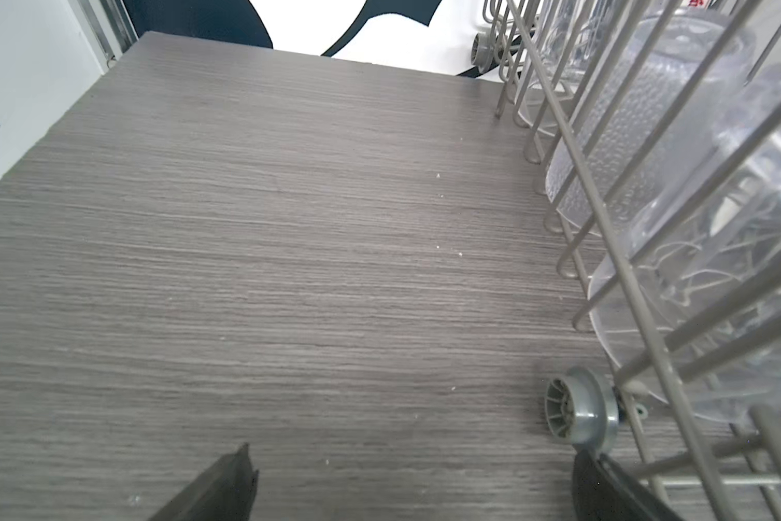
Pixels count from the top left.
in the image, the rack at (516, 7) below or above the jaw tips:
above
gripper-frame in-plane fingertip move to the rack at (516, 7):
right by 9.8 cm; up by 14.9 cm
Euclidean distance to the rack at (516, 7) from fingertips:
36.3 cm
